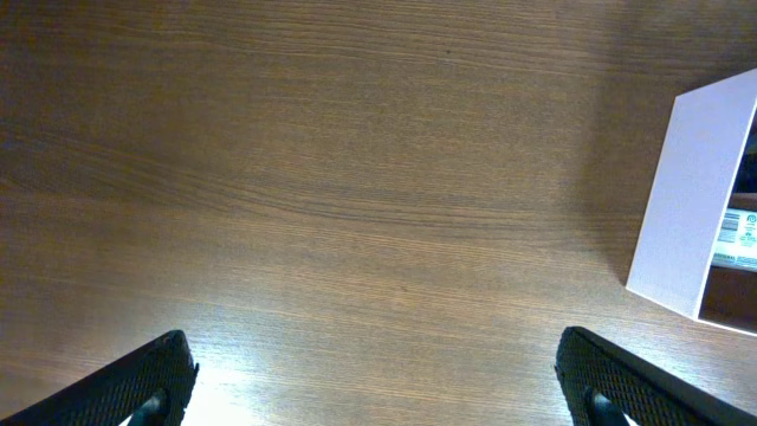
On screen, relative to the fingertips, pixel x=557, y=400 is lower.
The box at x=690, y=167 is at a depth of 31.8cm.
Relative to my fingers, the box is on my right.
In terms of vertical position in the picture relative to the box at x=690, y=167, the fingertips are further down.
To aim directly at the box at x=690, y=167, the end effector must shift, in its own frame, down.
